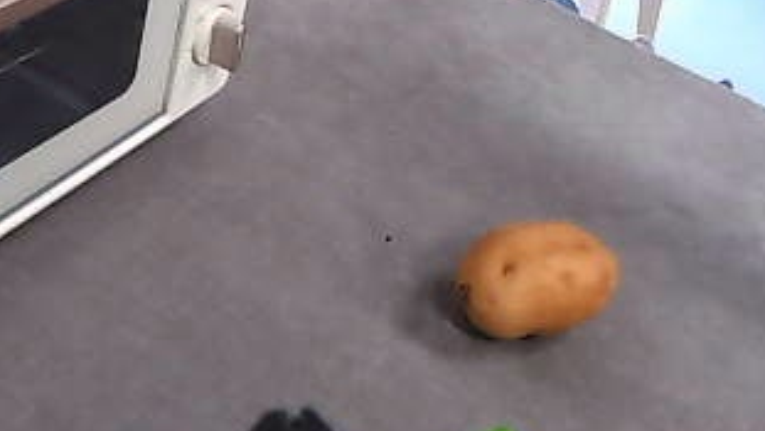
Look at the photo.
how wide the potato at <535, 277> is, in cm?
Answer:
6.0 cm
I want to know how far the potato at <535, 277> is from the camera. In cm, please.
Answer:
59.1 cm
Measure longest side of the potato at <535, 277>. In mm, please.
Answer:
89 mm
